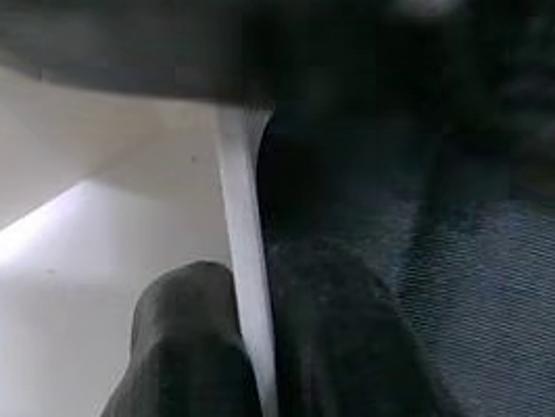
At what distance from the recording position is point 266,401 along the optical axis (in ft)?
0.23

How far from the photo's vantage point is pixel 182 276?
0.271ft

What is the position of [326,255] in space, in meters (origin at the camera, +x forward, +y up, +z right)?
(0.082, -0.005, 0.005)

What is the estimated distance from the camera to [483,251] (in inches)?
4.28

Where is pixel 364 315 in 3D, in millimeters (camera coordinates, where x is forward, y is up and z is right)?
(72, -9, 7)

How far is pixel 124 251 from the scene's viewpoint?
0.388 feet

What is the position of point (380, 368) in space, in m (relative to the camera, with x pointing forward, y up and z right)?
(0.066, -0.012, 0.008)

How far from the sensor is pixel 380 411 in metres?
0.06

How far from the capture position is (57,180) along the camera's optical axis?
0.387ft

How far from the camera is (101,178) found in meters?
0.12

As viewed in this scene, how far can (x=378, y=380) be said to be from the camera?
0.07 metres

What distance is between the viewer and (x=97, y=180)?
119 mm
